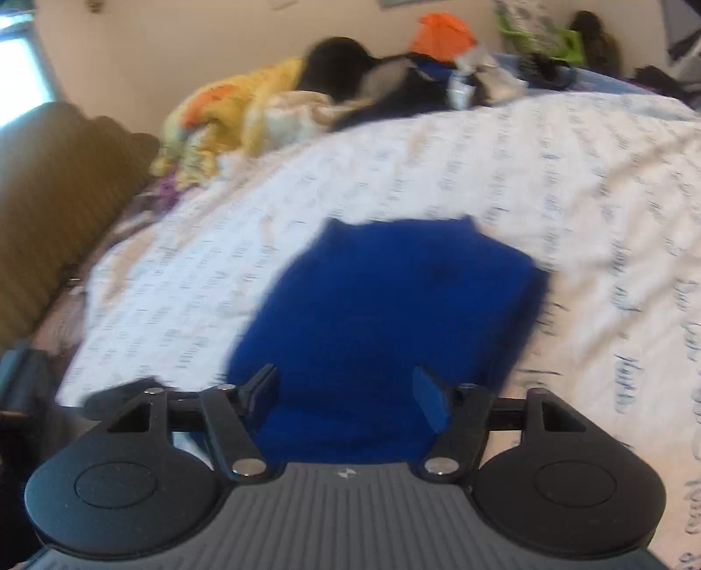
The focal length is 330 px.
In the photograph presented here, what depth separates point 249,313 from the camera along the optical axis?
0.275 m

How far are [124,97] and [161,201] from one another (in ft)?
5.527

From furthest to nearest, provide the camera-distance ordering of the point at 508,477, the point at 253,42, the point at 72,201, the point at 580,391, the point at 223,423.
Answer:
the point at 253,42, the point at 72,201, the point at 580,391, the point at 223,423, the point at 508,477

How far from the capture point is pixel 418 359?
162 mm

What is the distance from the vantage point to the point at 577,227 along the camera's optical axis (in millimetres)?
196

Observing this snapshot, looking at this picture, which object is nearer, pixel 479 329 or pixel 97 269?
pixel 479 329

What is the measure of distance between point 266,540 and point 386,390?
4.54 inches

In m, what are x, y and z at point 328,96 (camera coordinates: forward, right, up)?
(0.688, -0.049, 0.484)

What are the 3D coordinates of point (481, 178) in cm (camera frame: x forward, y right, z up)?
(28.5, 12.8, 11.5)

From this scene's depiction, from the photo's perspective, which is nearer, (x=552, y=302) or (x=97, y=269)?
(x=552, y=302)

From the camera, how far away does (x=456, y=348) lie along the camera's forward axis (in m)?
0.165

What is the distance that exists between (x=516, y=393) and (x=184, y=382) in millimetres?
246

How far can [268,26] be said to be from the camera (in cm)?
149.7

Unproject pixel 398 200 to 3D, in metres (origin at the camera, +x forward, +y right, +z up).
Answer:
(0.312, 0.049, 0.096)

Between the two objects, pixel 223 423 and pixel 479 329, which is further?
pixel 479 329

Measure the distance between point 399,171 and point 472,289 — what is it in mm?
218

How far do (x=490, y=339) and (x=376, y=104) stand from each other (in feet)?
2.070

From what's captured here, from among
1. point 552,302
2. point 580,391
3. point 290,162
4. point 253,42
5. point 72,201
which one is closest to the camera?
point 580,391

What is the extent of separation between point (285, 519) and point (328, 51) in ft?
3.336

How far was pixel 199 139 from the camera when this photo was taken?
0.790 m

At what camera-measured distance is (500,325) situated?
0.539 feet

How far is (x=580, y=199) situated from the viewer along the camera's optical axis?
0.699 feet

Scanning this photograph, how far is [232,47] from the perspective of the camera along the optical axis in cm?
155.6
